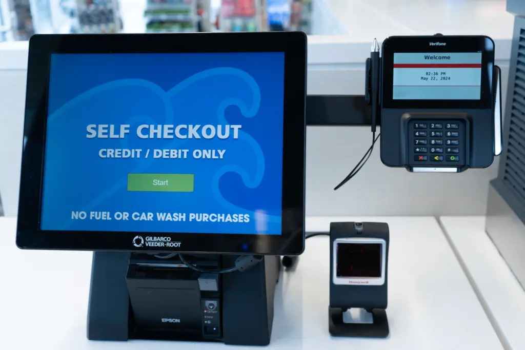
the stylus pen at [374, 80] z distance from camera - 42.8 in
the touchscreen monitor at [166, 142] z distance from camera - 41.7 in
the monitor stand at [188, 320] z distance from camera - 43.3 in
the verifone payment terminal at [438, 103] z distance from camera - 42.3 in
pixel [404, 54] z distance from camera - 42.1 in
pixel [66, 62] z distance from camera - 42.2 in
